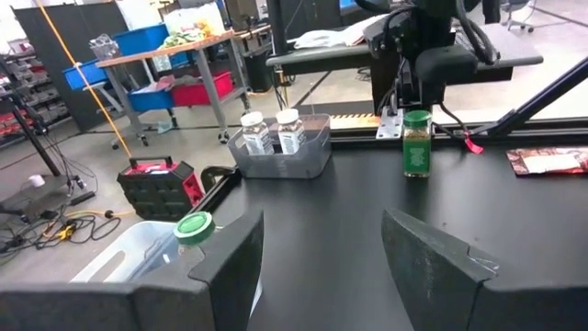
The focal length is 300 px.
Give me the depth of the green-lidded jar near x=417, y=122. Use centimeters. approximately 46.7 centimeters
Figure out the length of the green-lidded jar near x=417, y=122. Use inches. approximately 4.4 inches
